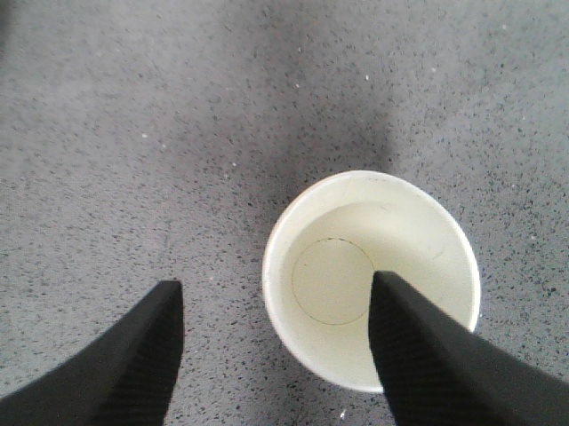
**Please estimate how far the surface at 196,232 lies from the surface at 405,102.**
Looks like 187 mm.

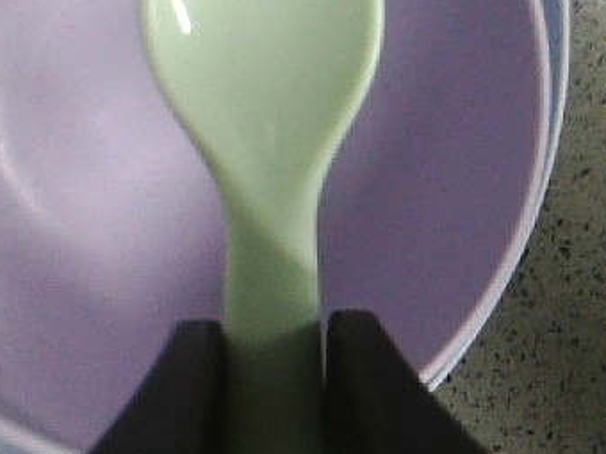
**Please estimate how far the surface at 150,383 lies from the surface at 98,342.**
Looks like 95 mm.

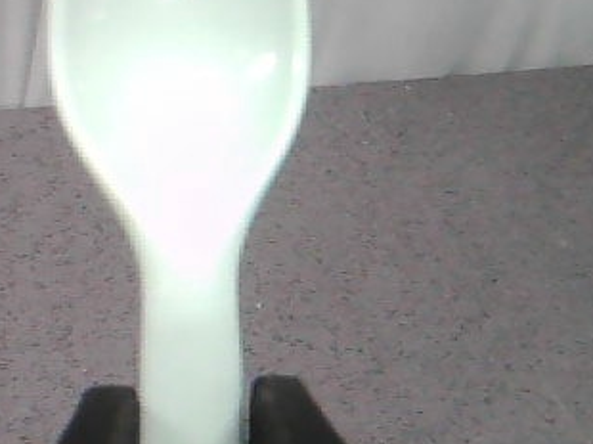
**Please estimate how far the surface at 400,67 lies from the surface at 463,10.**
Looks like 66 mm.

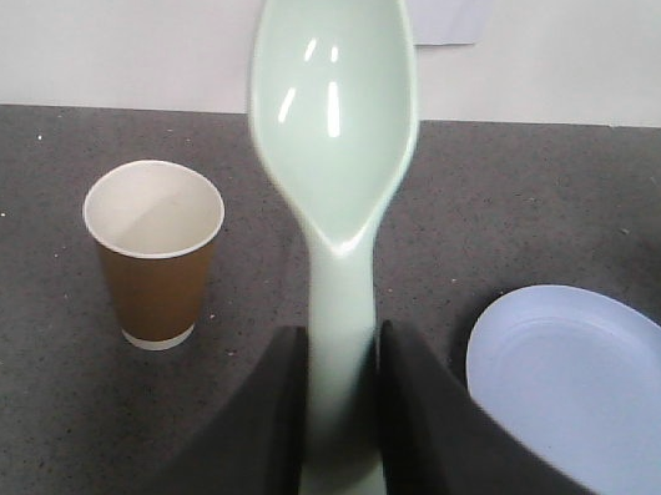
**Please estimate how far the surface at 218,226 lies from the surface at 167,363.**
Looks like 136 mm.

